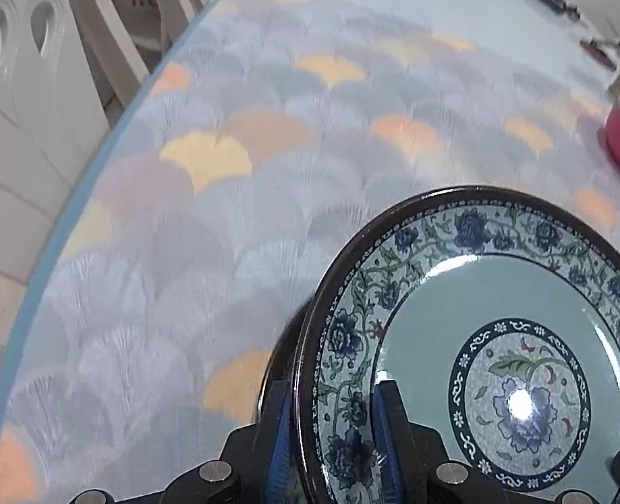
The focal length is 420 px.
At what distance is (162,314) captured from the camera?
18.8cm

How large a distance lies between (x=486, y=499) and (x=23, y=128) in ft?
1.25

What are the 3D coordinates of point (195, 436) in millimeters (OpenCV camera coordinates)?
(-51, 79, 162)

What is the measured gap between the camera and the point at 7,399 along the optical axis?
147 mm

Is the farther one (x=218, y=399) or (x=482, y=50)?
(x=482, y=50)

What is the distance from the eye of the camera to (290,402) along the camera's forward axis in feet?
0.35

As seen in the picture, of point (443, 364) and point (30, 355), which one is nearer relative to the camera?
point (443, 364)

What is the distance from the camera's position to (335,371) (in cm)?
11.9

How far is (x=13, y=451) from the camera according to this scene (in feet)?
0.45

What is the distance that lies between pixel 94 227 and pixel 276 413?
0.528 feet

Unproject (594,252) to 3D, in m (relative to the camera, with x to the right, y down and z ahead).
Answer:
(0.126, -0.002, 0.154)

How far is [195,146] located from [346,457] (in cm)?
20.2

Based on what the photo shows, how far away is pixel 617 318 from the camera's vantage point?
14.7 cm

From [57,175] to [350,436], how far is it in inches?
13.76

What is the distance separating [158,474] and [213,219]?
133mm

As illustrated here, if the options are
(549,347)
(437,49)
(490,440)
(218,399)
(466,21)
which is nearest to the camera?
(490,440)

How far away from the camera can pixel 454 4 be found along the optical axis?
525 mm

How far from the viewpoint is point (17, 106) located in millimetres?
268

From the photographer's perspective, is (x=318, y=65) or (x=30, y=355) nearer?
(x=30, y=355)

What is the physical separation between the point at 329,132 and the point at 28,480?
0.27 m

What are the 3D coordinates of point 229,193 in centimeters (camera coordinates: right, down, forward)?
(-4.6, -3.3, 23.2)

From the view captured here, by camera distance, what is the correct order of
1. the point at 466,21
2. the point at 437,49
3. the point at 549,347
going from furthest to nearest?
the point at 466,21 → the point at 437,49 → the point at 549,347

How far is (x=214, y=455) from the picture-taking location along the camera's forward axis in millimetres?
160
